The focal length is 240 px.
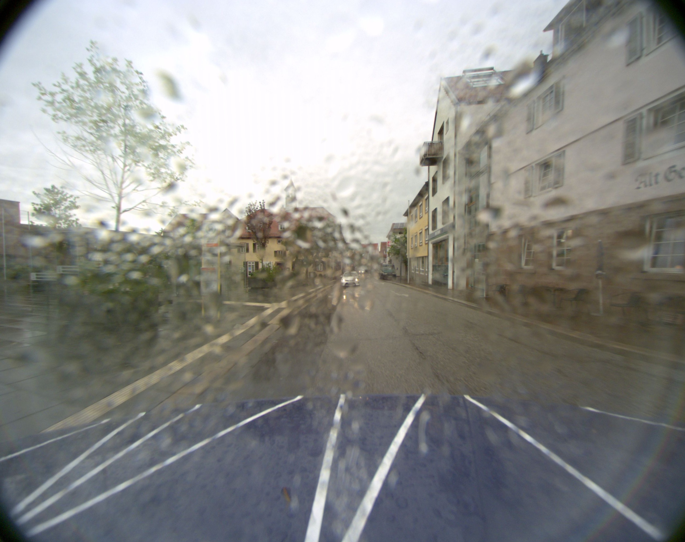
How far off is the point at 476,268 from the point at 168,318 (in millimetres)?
16232

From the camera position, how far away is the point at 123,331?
6123 mm

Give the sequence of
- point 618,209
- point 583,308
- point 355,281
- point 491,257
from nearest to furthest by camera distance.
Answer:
1. point 618,209
2. point 583,308
3. point 491,257
4. point 355,281

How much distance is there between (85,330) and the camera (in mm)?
6233

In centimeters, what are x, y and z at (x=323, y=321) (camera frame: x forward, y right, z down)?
(798, -68, 158)

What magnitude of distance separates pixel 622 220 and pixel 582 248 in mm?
1252

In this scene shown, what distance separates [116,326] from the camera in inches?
261

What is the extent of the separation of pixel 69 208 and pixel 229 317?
18023 millimetres

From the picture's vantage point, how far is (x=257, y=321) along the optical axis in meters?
7.58

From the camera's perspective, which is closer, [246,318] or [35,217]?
[246,318]

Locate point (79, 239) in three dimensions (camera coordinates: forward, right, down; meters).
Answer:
(7.82, -8.60, -1.10)

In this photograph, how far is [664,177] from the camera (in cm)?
573

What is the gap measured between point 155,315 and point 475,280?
1532 cm

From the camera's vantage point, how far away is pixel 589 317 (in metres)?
7.30

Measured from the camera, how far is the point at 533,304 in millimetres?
9398

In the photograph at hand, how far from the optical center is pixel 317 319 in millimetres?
8272

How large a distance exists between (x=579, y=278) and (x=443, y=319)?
14.9 ft

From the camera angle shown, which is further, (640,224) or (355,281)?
(355,281)

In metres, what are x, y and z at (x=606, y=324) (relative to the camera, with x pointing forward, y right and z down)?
(6.84, 7.46, 1.45)

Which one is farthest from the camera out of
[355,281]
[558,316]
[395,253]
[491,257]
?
[395,253]

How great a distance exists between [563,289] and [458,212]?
27.8 ft

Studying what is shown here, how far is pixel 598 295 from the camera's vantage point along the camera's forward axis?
280 inches
